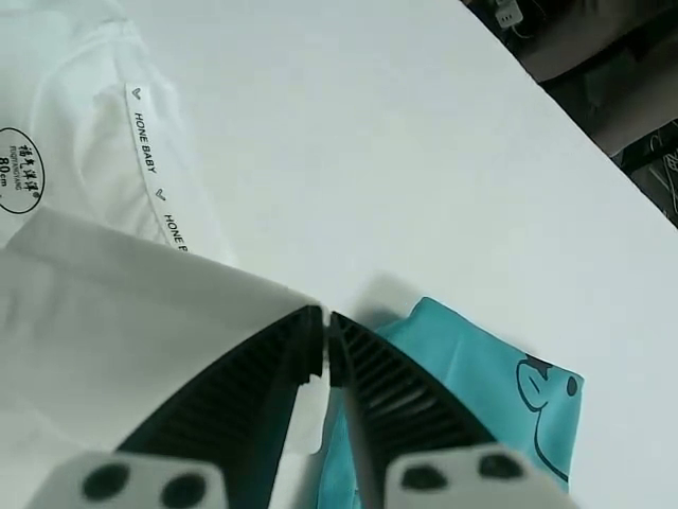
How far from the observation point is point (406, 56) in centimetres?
31.5

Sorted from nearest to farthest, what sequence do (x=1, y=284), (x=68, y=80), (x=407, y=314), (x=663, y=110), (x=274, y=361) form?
(x=274, y=361), (x=1, y=284), (x=68, y=80), (x=407, y=314), (x=663, y=110)

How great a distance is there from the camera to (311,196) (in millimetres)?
255

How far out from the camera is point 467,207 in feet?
1.016

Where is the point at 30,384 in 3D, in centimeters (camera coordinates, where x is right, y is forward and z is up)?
(-9.9, 14.7, -4.0)

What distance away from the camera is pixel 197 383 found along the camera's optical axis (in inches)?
3.54

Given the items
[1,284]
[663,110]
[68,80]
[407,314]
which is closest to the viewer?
[1,284]

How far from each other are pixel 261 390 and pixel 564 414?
0.744 ft

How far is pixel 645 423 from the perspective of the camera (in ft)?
1.120

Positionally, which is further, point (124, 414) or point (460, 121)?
point (460, 121)

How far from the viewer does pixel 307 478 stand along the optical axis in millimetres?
218

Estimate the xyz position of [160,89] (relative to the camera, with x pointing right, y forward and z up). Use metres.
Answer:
(-0.090, 0.229, 0.079)

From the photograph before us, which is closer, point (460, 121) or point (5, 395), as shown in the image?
point (5, 395)

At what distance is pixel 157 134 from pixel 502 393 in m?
0.210

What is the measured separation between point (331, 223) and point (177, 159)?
0.082 meters

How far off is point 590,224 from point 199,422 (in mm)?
359

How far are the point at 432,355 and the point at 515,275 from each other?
0.114m

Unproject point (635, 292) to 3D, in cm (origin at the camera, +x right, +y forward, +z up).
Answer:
(22.2, 37.3, -2.9)

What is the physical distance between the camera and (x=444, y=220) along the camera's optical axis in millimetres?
297

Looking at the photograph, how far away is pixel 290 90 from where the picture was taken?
0.265 metres

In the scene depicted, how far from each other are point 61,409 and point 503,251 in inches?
10.16

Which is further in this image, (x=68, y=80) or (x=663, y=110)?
(x=663, y=110)

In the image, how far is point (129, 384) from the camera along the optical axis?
5.79 inches
